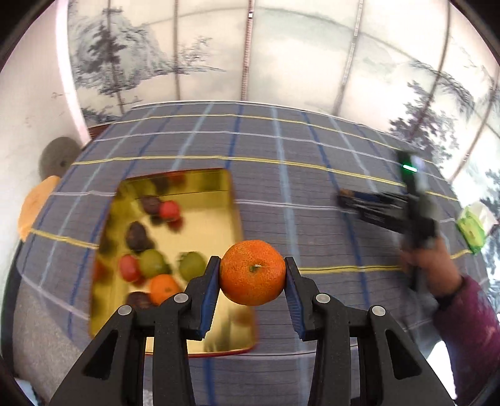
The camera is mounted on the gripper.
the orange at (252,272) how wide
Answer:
Approx. 3.6 cm
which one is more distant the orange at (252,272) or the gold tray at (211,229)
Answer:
The gold tray
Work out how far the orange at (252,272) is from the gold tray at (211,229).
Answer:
Approx. 18.2 cm
